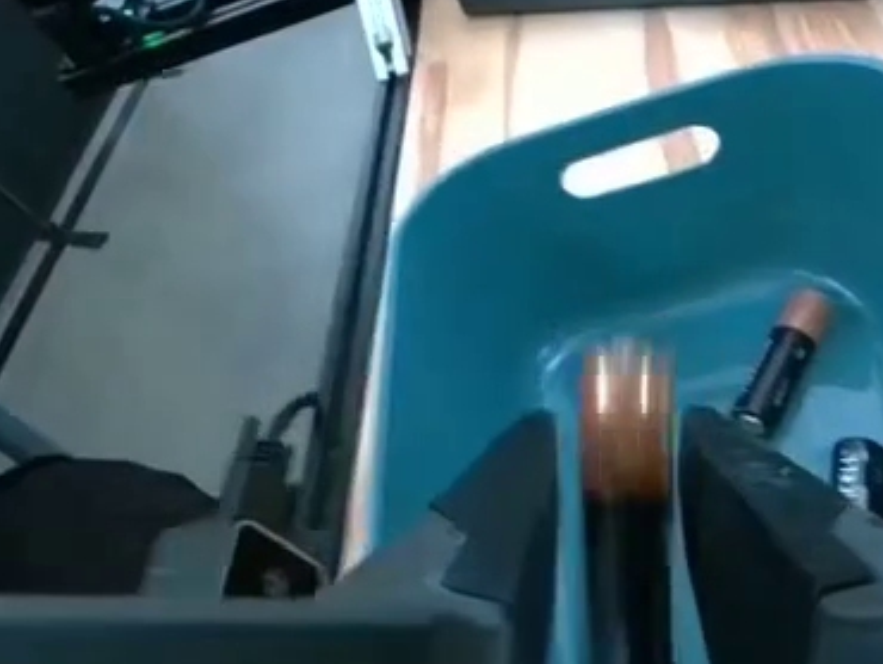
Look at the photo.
[request] how to center the jaws on the black-and-copper battery at (633, 646)? left or right, up or down, how much
(a) right by 0 centimetres, up by 2 centimetres
(b) right by 0 centimetres, down by 2 centimetres
[reply] (b)
[request] Checking: how far is the black-and-copper battery at (633, 646) from my camera right now?
(a) 5 centimetres
(b) 10 centimetres
(c) 19 centimetres
(d) 36 centimetres
[reply] (b)
